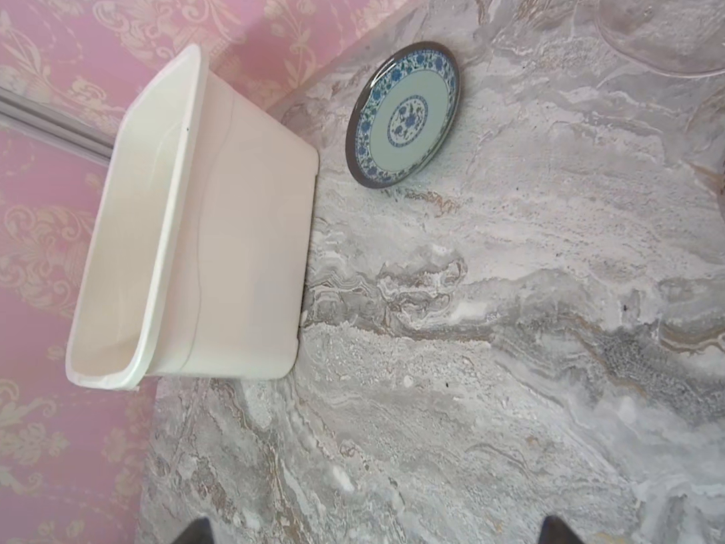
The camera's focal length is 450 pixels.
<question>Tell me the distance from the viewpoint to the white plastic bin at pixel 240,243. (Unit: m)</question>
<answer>It's 0.470 m away.</answer>
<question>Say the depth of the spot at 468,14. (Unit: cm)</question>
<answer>Its depth is about 46.4 cm.</answer>
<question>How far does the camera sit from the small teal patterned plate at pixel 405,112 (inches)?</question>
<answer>Somewhere near 19.2 in.</answer>
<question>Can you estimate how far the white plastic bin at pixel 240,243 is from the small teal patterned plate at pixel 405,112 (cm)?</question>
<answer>It comes to 21.9 cm.</answer>
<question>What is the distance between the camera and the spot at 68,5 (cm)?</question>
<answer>The spot at 68,5 sits about 58.9 cm away.</answer>
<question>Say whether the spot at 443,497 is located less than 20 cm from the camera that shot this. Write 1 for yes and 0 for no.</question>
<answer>0</answer>
